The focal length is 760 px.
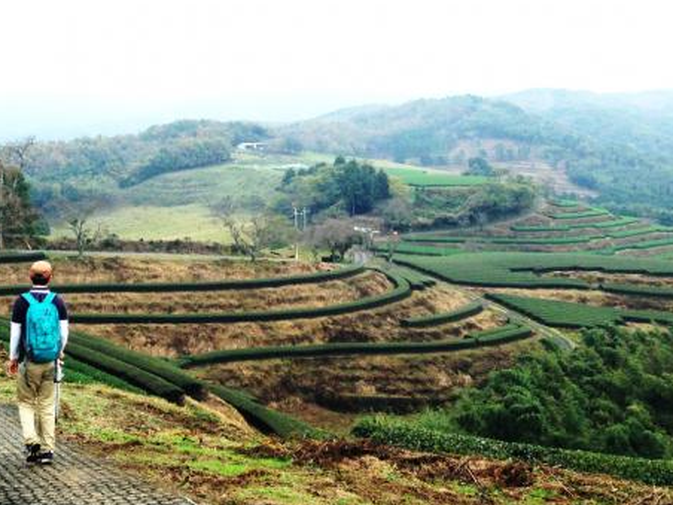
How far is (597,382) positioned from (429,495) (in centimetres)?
2600

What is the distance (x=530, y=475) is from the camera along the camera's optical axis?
15775 mm

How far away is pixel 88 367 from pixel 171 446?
19.6 meters

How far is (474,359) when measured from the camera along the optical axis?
2117 inches

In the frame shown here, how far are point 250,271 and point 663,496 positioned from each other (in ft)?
164

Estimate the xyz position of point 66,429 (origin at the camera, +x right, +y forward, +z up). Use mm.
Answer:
(-5510, 15436, -3614)

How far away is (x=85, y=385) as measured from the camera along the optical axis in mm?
24369

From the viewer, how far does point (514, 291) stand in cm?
7907

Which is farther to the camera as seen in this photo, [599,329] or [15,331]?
[599,329]

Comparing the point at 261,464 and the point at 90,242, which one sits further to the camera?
the point at 90,242

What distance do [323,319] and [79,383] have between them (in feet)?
106

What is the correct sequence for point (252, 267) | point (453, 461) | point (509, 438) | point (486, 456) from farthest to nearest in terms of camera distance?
point (252, 267) > point (509, 438) > point (486, 456) > point (453, 461)

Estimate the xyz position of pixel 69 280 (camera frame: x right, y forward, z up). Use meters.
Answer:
(-19.57, 55.31, -2.08)

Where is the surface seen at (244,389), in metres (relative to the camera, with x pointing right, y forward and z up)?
(-5.39, 44.83, -8.05)

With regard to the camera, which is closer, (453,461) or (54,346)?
(54,346)

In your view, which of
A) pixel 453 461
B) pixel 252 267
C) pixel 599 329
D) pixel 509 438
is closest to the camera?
pixel 453 461

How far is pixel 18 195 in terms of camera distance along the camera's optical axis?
65258 millimetres

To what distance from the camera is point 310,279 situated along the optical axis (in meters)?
62.3

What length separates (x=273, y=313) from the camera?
54.3 meters

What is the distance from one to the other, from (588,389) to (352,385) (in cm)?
1575

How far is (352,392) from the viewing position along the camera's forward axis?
4744 centimetres

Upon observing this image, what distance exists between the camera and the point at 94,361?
34701 millimetres

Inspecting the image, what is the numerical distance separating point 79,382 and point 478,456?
13.9 m
